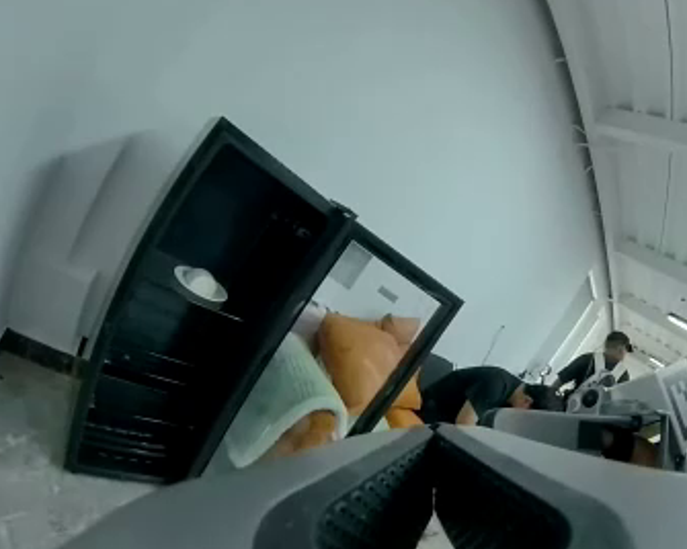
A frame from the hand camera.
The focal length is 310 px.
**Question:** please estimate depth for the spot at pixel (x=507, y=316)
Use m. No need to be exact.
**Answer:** 2.4 m.

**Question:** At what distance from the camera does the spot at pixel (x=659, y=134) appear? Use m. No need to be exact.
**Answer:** 1.3 m.

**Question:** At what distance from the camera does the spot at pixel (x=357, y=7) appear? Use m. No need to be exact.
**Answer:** 1.0 m.

